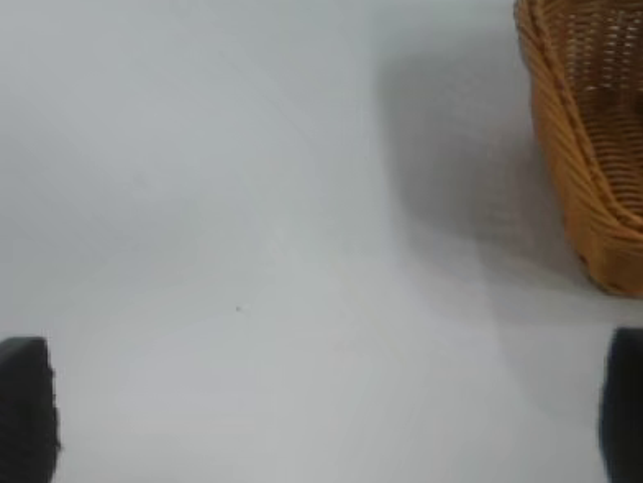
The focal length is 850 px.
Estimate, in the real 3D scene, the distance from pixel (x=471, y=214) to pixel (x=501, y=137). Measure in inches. 2.6 inches.
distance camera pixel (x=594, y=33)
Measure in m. 0.482 metres.
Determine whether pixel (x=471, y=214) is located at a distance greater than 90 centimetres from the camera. No.
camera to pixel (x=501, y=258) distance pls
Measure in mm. 437 millimetres.
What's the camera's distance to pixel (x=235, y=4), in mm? 564 millimetres.
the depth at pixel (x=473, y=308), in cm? 41.6 centimetres.
